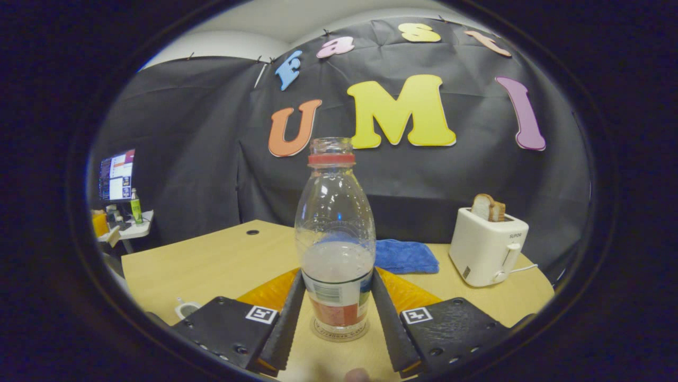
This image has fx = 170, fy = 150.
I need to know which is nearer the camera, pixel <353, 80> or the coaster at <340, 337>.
the coaster at <340, 337>

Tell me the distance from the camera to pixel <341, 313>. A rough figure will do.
12 cm

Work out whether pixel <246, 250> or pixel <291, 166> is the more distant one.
pixel <291, 166>

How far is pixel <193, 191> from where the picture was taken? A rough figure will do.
74 cm

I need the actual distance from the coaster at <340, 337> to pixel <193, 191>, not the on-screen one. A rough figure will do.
106 cm

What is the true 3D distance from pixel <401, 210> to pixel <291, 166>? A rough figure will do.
49 cm

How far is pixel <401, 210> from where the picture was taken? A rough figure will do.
55 cm

